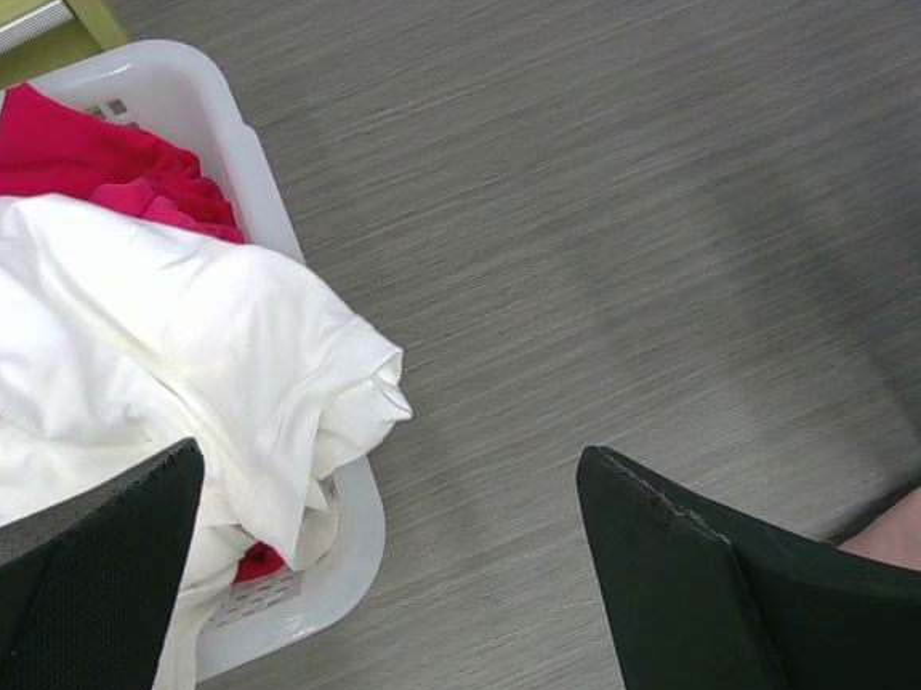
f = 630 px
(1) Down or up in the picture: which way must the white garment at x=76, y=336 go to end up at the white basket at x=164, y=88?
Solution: up
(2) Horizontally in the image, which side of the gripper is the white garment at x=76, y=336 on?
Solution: left
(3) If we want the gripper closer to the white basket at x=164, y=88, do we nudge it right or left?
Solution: left
